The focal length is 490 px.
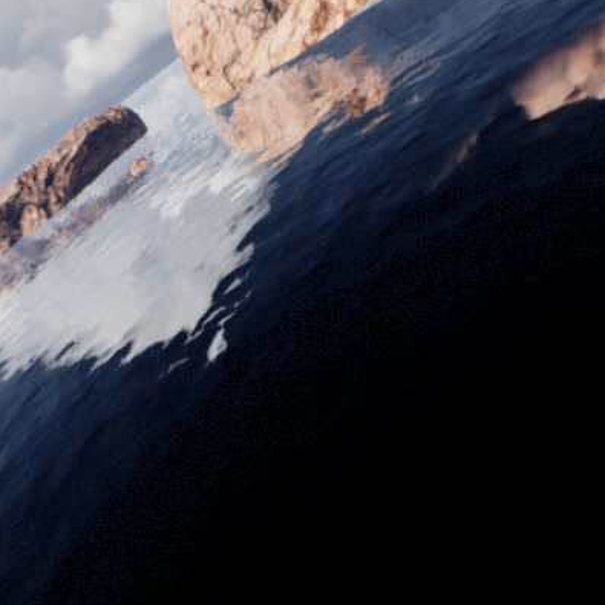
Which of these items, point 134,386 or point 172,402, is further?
point 134,386

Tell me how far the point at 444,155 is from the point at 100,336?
143ft

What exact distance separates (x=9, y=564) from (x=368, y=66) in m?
82.8

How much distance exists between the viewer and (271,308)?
4340cm

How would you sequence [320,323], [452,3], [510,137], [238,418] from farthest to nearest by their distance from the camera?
[452,3]
[510,137]
[320,323]
[238,418]

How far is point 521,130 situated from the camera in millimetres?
44659

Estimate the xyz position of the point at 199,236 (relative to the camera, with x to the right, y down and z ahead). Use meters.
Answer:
(-14.40, -8.86, 66.65)

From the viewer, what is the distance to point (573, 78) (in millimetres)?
46673

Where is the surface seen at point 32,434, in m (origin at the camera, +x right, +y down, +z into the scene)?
(-29.06, 14.20, 48.69)

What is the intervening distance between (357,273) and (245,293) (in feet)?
40.6

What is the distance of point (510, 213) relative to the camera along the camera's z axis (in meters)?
36.9

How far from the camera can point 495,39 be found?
6323 cm

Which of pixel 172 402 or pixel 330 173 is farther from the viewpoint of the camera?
pixel 330 173

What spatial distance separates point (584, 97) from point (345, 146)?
26.2 metres

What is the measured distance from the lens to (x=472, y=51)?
64.2m

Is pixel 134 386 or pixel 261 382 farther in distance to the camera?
pixel 134 386

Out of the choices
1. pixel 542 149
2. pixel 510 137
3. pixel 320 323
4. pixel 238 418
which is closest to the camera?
pixel 238 418

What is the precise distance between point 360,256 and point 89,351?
1402 inches

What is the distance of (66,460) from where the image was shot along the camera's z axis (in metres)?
41.7

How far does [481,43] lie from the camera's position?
64.4m

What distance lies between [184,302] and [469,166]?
30.9m

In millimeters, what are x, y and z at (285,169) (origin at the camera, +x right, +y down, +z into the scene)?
(-2758, -17927, 68350)

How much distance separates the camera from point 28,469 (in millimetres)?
43795
